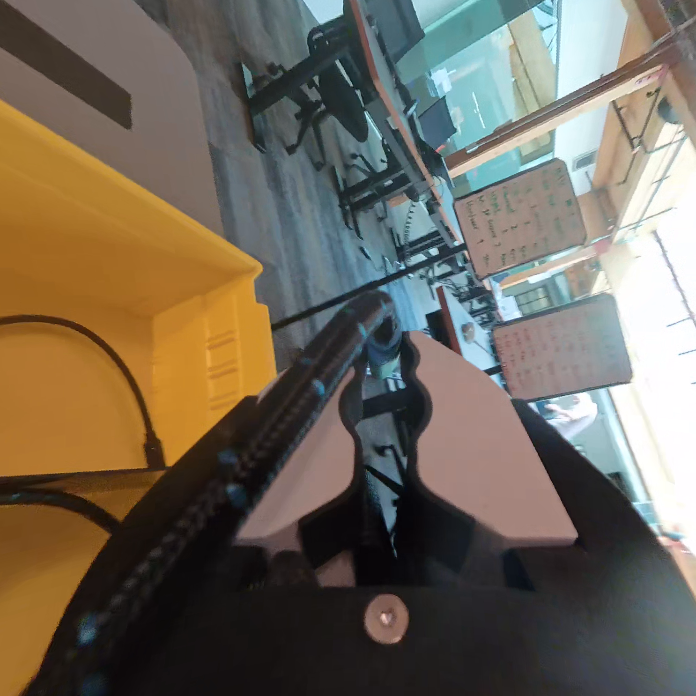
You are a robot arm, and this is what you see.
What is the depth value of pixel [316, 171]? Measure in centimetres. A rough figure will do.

About 285 centimetres.

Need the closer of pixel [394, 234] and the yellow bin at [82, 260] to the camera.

The yellow bin at [82, 260].

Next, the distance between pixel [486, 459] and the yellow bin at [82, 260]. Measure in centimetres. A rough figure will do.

About 27 centimetres.

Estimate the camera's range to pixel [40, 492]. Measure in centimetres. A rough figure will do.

About 17 centimetres.

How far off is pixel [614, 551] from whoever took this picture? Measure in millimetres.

About 56 millimetres.

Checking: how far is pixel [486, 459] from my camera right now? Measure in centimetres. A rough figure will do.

About 7 centimetres.

